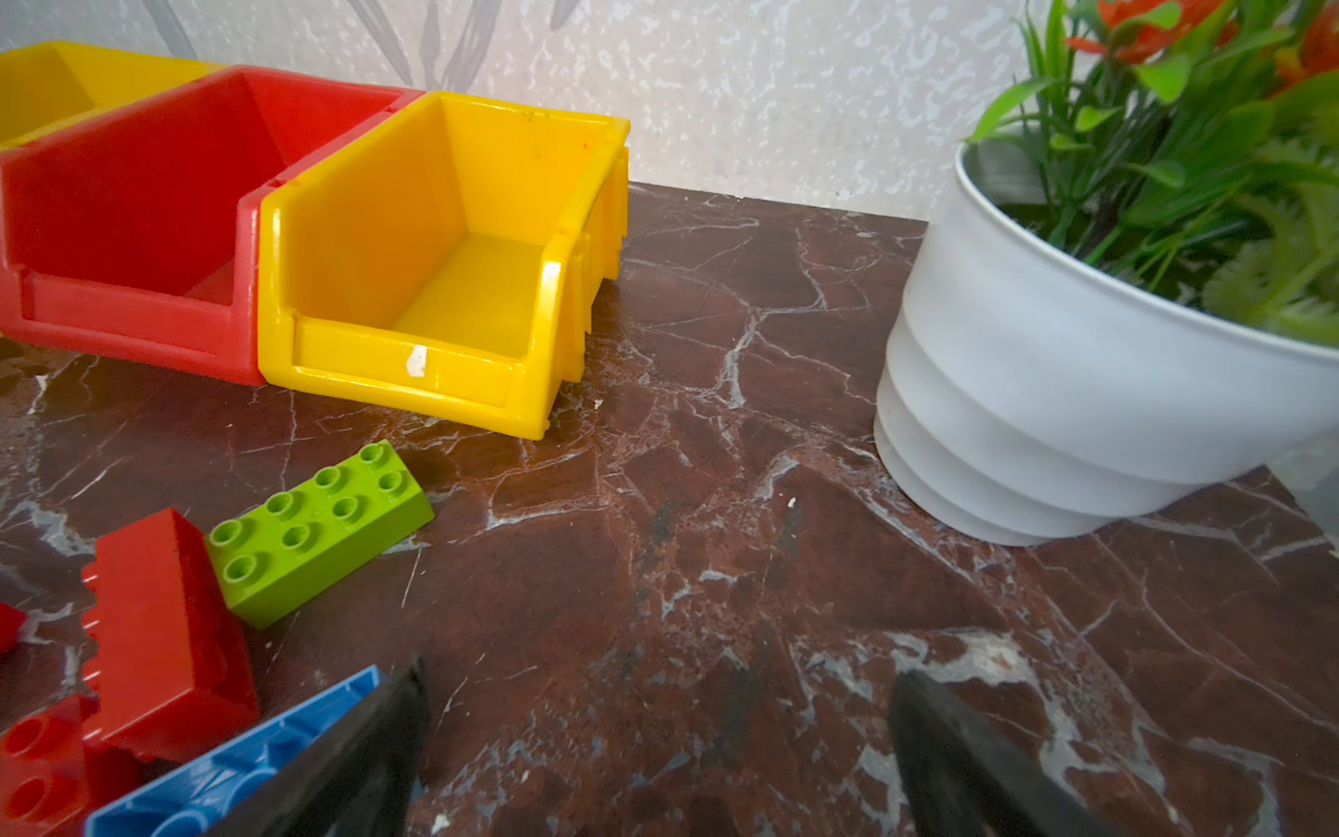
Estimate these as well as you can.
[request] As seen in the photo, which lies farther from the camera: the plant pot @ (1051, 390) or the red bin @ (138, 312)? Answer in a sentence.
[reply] Between the plant pot @ (1051, 390) and the red bin @ (138, 312), the one lying at greater depth is the red bin.
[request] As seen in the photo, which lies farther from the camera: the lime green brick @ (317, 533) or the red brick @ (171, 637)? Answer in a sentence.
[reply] Between the lime green brick @ (317, 533) and the red brick @ (171, 637), the one lying at greater depth is the lime green brick.
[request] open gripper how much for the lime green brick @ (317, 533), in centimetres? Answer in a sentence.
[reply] The lime green brick @ (317, 533) has a width of 3.5cm.
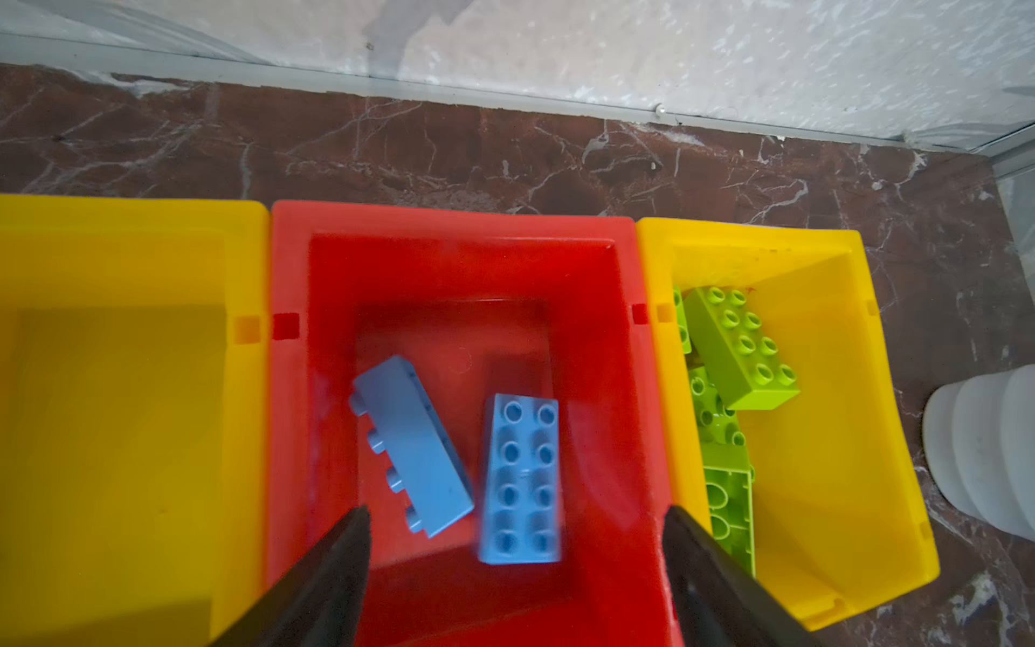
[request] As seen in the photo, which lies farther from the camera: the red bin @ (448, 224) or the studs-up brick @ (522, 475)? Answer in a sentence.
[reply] Between the red bin @ (448, 224) and the studs-up brick @ (522, 475), the one lying at greater depth is the studs-up brick.
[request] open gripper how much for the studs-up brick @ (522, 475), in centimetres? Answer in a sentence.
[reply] The studs-up brick @ (522, 475) has a width of 3.1cm.
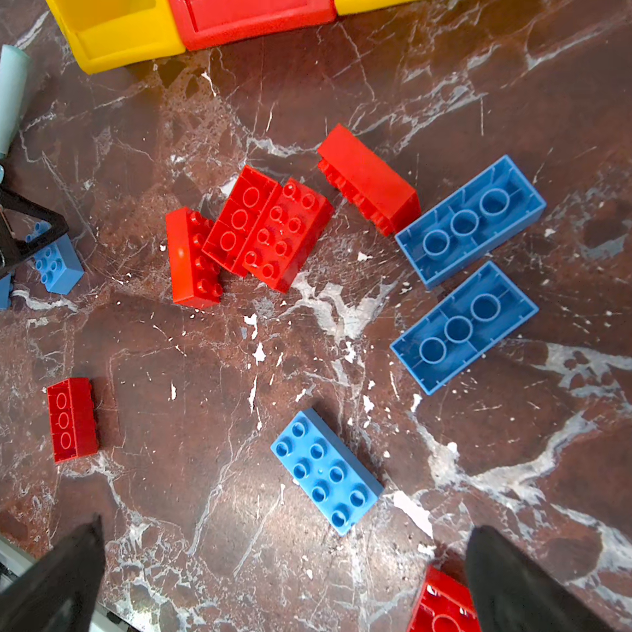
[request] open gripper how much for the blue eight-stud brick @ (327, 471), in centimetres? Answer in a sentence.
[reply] The blue eight-stud brick @ (327, 471) has a width of 3.6cm.
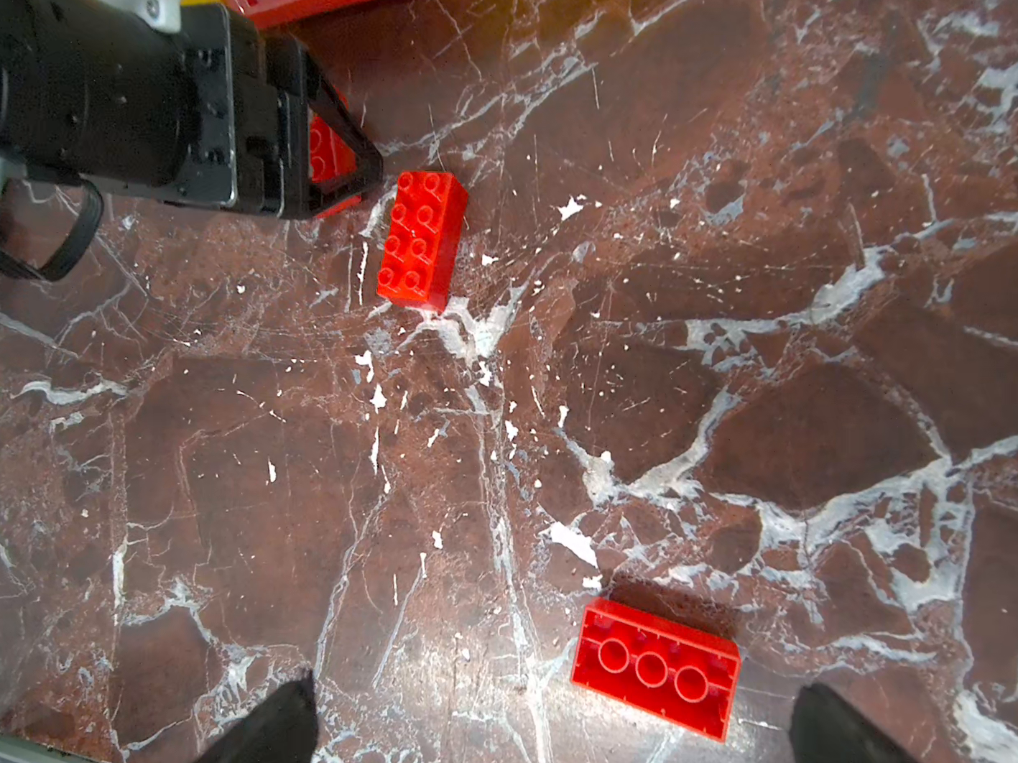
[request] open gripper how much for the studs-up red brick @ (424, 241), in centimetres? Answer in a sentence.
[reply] The studs-up red brick @ (424, 241) has a width of 3.6cm.
